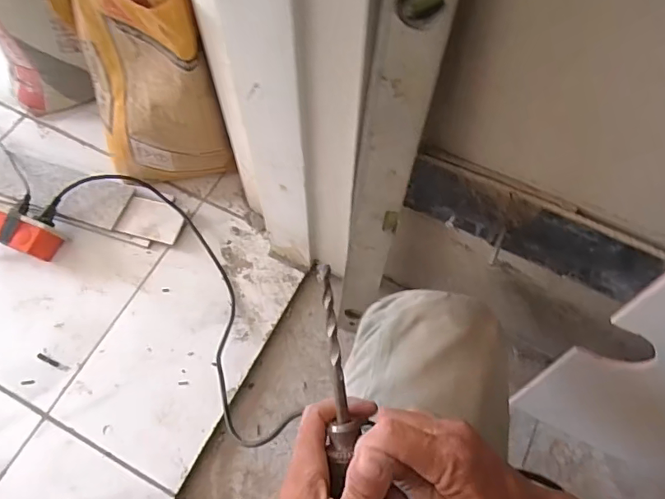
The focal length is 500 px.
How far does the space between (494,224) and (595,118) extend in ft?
0.552

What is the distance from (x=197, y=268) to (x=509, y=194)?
0.515m

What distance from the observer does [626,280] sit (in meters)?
0.496

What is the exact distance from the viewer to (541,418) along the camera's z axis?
73.9 cm

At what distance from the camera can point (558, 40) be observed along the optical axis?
341 mm

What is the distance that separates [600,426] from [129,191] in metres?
0.808

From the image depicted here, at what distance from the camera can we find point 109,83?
28.45 inches

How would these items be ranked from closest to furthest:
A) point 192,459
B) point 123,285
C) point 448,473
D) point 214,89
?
point 448,473 → point 214,89 → point 192,459 → point 123,285

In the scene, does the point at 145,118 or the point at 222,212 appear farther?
the point at 222,212

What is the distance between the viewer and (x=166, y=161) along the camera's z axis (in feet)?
2.563

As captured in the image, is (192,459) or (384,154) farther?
(192,459)

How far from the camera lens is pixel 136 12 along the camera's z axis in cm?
52.5

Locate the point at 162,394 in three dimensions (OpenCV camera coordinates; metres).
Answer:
(-0.244, 0.209, 0.723)

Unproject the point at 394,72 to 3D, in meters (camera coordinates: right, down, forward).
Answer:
(0.048, -0.135, 0.386)

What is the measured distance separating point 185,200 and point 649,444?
0.779 metres

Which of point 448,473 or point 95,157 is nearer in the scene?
point 448,473

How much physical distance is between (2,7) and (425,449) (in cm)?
83.8

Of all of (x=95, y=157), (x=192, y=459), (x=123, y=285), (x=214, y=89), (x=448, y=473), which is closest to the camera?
(x=448, y=473)

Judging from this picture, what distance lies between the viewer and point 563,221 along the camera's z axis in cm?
47.2

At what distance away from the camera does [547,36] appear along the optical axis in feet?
1.126

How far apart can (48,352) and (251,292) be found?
0.309 meters

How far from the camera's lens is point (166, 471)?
2.227 feet

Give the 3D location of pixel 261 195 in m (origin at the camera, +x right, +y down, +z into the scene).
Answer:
(-0.095, -0.072, 0.673)
